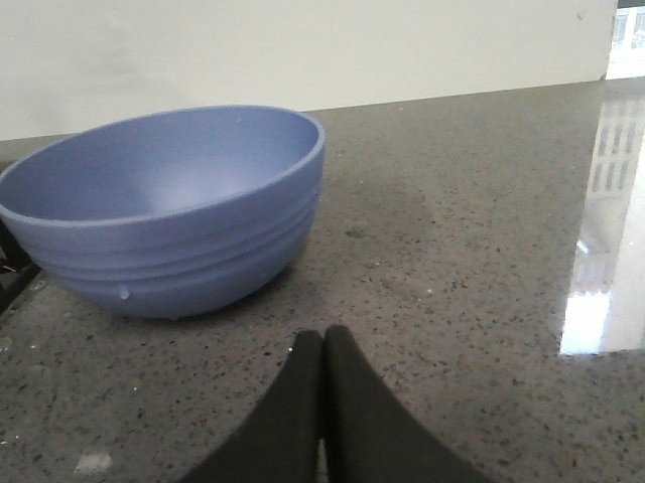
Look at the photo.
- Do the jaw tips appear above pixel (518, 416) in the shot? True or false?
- True.
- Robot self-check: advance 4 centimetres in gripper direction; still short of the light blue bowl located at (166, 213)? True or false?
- True.
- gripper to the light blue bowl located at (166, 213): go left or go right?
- Left.
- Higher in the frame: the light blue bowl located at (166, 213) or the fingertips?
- The light blue bowl located at (166, 213).
